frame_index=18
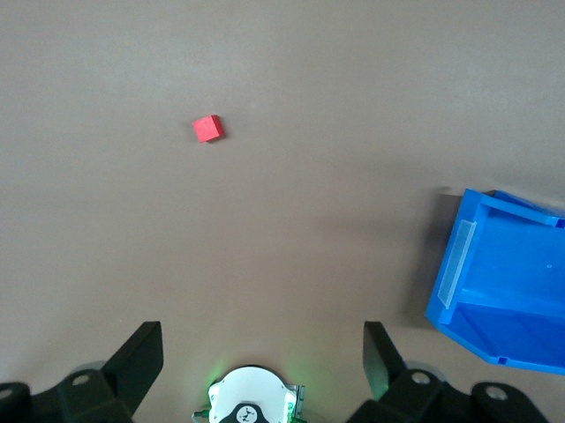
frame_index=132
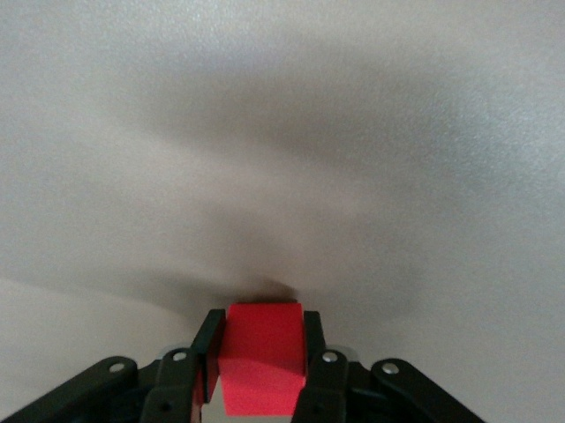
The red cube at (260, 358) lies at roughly 137 mm from the camera.
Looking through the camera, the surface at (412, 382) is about 101 mm away.
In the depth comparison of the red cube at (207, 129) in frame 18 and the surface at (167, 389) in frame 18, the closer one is the red cube at (207, 129) in frame 18.
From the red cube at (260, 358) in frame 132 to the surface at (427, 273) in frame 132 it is 85 mm.
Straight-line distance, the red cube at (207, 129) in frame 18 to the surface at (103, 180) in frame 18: 229 mm.
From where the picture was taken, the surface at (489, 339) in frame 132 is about 173 mm away.
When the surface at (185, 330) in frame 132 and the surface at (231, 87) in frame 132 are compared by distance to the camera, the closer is the surface at (231, 87) in frame 132.
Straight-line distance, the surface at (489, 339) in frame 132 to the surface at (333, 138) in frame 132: 132 mm.
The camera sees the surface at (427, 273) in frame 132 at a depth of 159 mm.
